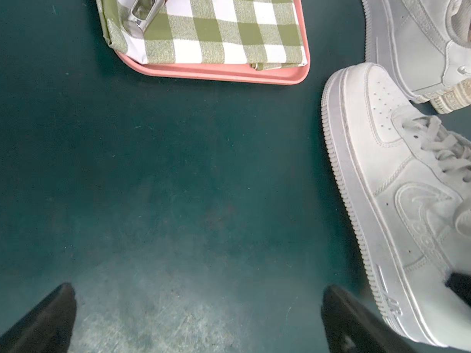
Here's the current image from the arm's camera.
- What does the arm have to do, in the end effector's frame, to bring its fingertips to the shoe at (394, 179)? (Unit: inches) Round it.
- The gripper should go 8 in to the right, 2 in down and 6 in forward.
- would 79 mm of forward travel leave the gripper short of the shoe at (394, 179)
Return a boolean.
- true
